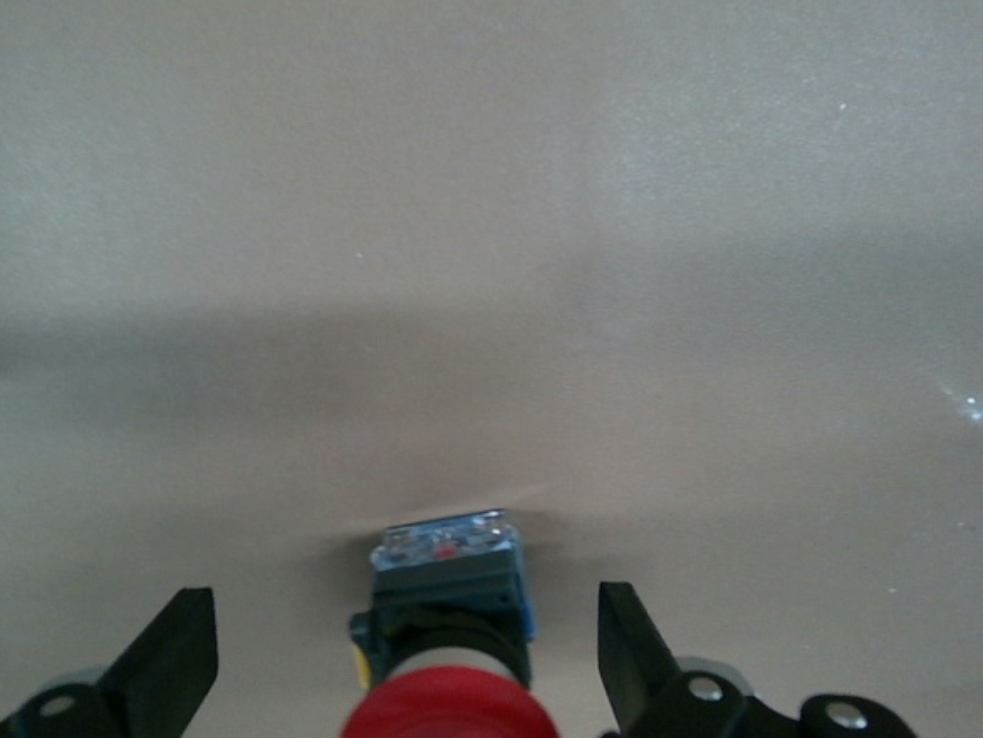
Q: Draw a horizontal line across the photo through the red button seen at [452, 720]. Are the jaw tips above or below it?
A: above
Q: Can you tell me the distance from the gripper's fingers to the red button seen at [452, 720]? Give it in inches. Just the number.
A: 2.3
